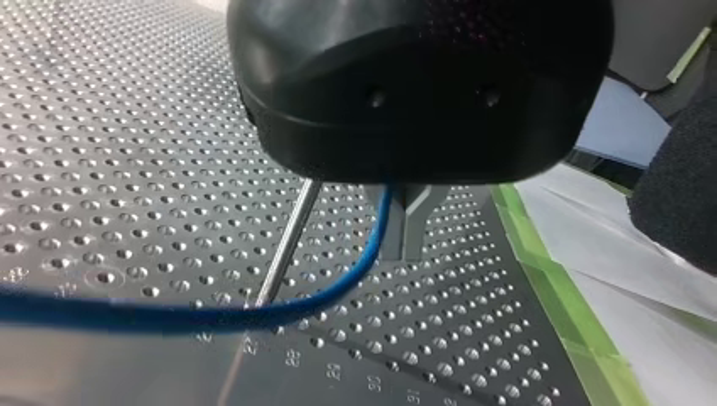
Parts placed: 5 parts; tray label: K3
**Depth of the point at (49, 354) from the viewer in centimeters?**
about 18.8 cm

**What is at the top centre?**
A rounded, glossy black device.

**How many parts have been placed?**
5 parts

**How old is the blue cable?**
Can't tell from the photo.

**Am I right that the thin post at (286, 247) is closer to the camera than the point at (572, 296), or not? Answer yes or no.**
yes

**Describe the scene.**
A metal surface covered in a grid of holes fills much of the view, with a dark rounded device at the top and a thin metal rod beneath it. A blue cable curves across the front. Green tape and white sheets lie along the right side.

